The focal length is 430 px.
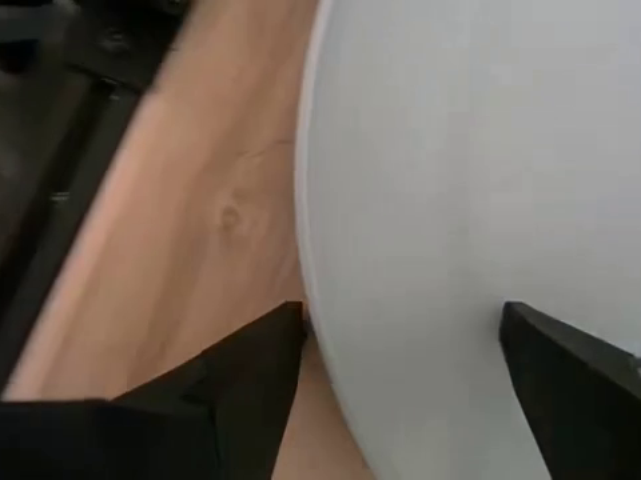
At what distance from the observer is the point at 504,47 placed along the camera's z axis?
0.110 metres

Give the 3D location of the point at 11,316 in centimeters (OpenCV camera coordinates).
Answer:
(-6.5, 1.6, 9.8)

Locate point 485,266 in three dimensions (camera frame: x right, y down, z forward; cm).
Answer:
(4.2, 0.7, 10.6)

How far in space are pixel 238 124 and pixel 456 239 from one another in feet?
0.199

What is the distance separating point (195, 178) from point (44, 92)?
0.124 ft

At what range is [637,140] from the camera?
10.9 centimetres

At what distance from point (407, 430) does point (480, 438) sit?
1.8cm

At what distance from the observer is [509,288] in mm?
106

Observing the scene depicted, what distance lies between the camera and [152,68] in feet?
0.349

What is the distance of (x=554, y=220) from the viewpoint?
107 mm

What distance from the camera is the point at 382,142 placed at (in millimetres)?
107

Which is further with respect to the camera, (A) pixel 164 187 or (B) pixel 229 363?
(A) pixel 164 187

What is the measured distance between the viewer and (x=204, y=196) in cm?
10.3

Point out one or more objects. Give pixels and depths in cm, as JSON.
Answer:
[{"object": "plate", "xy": [536, 172], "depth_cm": 10.8}]

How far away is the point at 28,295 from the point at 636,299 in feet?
0.482

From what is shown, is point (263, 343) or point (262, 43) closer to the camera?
point (263, 343)

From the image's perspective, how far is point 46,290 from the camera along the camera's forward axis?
0.099m
